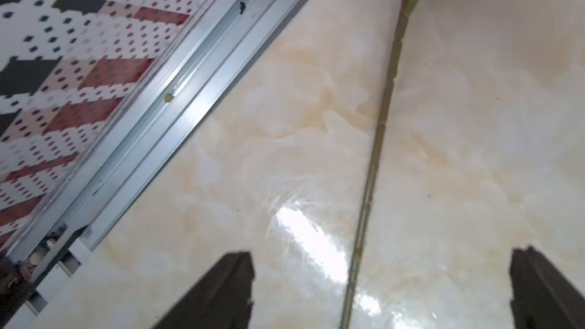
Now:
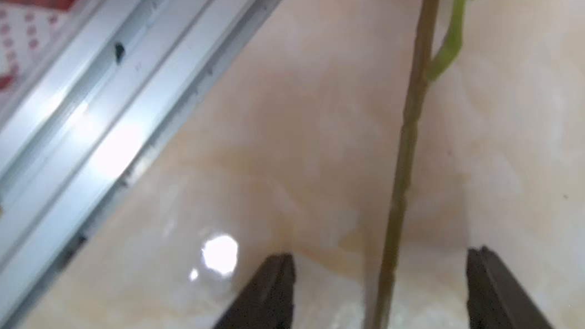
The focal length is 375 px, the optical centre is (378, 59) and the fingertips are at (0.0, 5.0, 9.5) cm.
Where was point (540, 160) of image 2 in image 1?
[483, 75]
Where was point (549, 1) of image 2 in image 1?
out of view
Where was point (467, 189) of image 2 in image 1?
[434, 86]
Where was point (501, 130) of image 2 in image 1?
[458, 54]
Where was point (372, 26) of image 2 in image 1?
out of view
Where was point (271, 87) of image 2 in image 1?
[325, 18]
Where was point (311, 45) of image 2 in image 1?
out of view
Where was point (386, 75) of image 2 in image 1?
[387, 14]
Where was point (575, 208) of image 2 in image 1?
[504, 106]
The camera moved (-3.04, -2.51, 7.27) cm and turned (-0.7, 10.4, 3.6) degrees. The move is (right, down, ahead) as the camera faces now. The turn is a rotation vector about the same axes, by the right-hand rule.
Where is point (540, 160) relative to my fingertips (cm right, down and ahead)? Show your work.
In image 1: (483, 75)
Lens distortion: small
Without the rotation = (483, 75) rotated by (0.7, -10.4, -3.6) degrees = (413, 66)
Parallax in x = 413 - 540 = -127 px
Pixels from centre = 413 - 378 = 35 px
Depth = (focal length × move right - pixels from centre × move ahead) / parallax = (375 × (-3.04) - 35 × 7.27) / (-127) = (-1140 - 254.45) / (-127) = -1394.45 / (-127) = 11.0 cm
Right of the camera ≈ 4.7 cm
Down from the camera ≈ 2.7 cm
Offset = (right, down, depth) - fingertips = (4.7, 2.7, 11.0) - (0.0, 5.0, 9.5) = (4.7, -2.3, 1.5) cm
Is that point where the fingertips would close? no
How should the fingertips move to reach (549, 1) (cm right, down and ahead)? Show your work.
In image 1: out of view, so can't triangulate
Estimated depth ≈ 10.7 cm
Right of the camera = (x - centre x) × depth / focal length = (549 - 378) × 10.7 / 375 = 4.9 cm
Down from the camera = (y - centre y) × depth / focal length = (1 - 59) × 10.7 / 375 = -1.7 cm
Offset = (right, down, depth) - fingertips = (4.9, -1.7, 10.7) - (0.0, 5.0, 9.5) = (4.9, -6.7, 1.2) cm
Is that point where the fingertips would close? no
